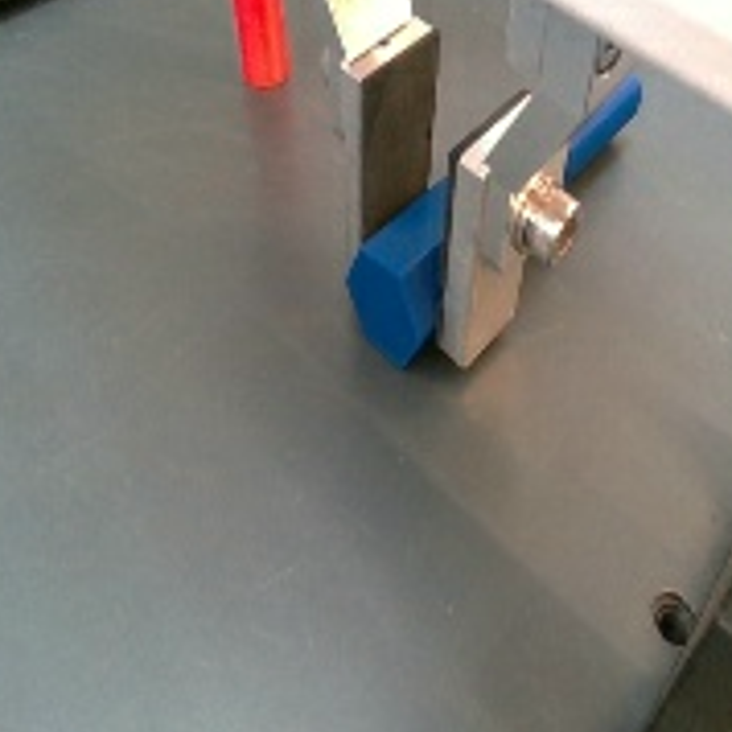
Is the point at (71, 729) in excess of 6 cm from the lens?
Yes
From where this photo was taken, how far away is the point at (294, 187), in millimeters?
185
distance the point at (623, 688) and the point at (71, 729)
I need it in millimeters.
92
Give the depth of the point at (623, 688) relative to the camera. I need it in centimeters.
10.5
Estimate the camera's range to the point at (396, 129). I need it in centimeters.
14.5
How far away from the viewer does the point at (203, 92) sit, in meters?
0.215
